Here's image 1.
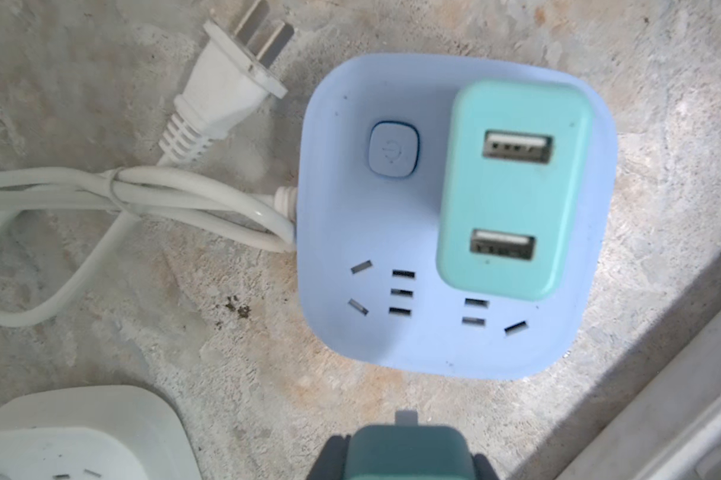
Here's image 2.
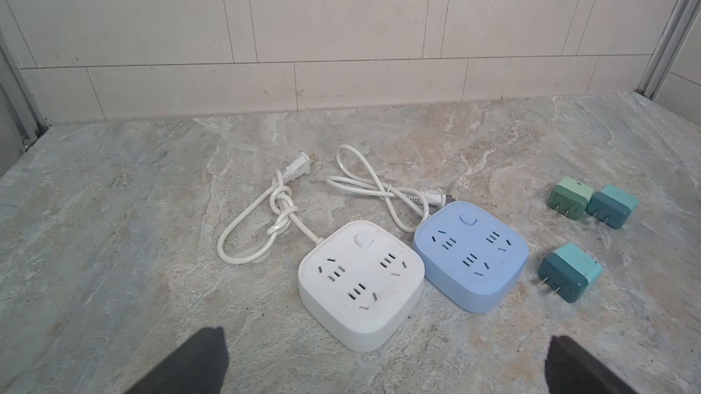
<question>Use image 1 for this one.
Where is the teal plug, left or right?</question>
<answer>Right.</answer>
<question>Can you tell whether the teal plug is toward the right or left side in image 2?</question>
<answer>Right.</answer>
